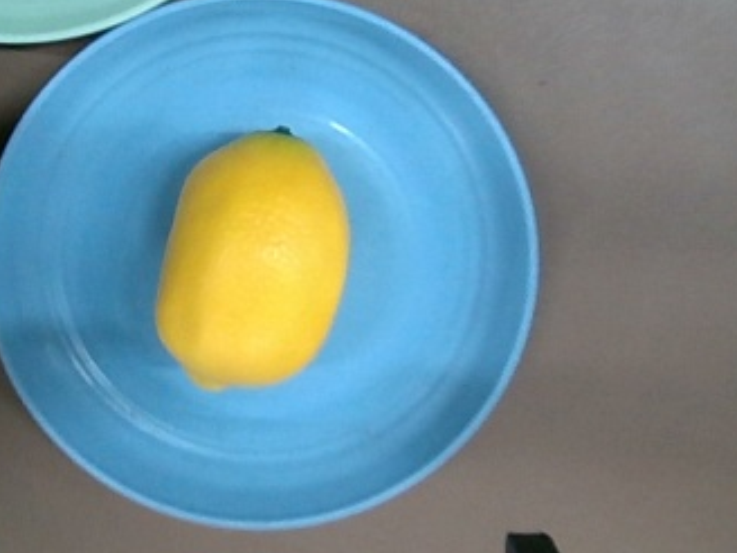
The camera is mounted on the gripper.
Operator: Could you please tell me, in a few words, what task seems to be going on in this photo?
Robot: Picking up or placing fruit
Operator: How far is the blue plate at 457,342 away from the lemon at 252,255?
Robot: Roughly 0.102 m.
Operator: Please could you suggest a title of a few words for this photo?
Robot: Lemon on a Blue Plate
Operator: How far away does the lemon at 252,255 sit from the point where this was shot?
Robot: Maybe 0.273 m.
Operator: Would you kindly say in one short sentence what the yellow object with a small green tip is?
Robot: It is a lemon.
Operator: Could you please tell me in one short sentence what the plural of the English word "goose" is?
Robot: The plural of "goose" is "geese".
